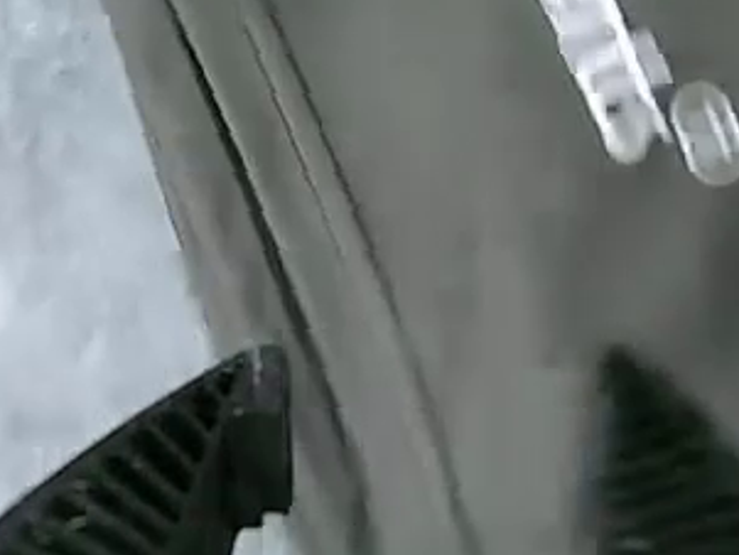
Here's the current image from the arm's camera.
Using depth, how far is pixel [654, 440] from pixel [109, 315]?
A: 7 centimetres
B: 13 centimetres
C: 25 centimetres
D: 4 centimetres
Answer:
B
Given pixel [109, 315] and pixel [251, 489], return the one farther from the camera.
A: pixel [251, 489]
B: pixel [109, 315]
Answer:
B
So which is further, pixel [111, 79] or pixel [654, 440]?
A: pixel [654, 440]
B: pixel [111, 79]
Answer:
B
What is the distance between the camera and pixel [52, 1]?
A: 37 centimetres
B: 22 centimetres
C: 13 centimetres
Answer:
B
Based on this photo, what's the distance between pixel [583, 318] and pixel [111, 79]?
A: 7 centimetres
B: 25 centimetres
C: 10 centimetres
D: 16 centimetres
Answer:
C
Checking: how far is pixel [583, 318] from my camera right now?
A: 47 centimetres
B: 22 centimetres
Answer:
B
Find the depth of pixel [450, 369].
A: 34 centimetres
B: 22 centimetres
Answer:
B
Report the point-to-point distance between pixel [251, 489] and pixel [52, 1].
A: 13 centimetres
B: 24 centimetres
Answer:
A
